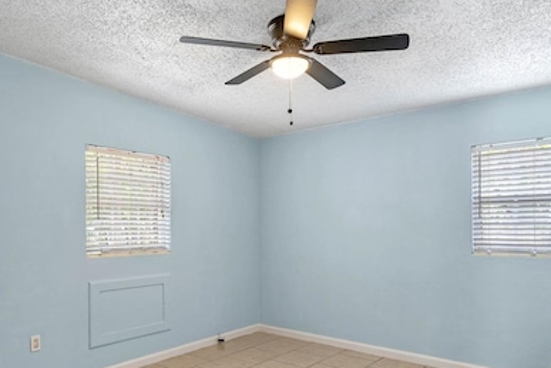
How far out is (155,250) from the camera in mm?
4100

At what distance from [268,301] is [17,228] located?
3.30m

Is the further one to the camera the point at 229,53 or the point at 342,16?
the point at 229,53

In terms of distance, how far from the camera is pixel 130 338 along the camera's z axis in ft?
12.1

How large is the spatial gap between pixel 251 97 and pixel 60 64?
1.68 metres

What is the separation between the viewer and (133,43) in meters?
2.83

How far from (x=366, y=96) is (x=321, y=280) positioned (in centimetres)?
219

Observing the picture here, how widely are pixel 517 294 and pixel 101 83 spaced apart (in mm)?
4149

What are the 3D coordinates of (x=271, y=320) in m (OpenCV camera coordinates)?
(-0.07, 1.83, 5.30)

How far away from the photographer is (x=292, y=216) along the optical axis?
5264 mm

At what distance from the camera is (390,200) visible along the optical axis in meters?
4.54

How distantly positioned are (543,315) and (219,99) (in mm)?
3471

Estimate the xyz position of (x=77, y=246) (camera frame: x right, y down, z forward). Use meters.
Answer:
(-1.73, 0.54, 3.36)

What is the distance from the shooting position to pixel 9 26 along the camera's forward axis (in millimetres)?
2605

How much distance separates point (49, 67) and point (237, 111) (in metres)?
1.87

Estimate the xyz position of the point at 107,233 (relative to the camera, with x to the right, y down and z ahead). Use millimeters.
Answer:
(-1575, 461, 3640)

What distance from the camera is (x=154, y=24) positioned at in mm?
2581

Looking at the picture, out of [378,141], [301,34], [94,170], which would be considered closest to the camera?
[301,34]

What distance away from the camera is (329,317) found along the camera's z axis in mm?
4802

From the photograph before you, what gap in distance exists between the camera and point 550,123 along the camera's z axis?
378cm

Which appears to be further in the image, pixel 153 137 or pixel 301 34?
pixel 153 137

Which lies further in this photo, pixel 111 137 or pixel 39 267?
pixel 111 137

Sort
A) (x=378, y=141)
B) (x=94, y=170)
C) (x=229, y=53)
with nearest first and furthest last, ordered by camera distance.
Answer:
(x=229, y=53)
(x=94, y=170)
(x=378, y=141)
